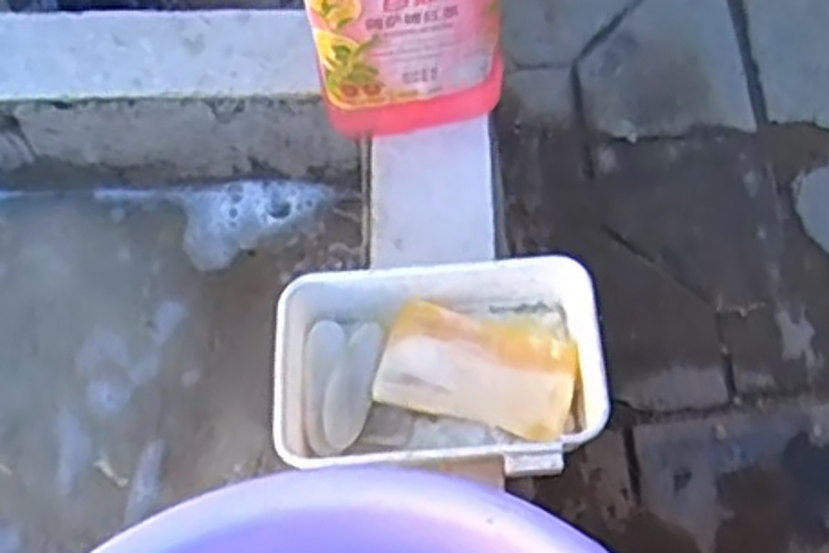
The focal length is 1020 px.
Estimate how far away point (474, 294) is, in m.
0.541
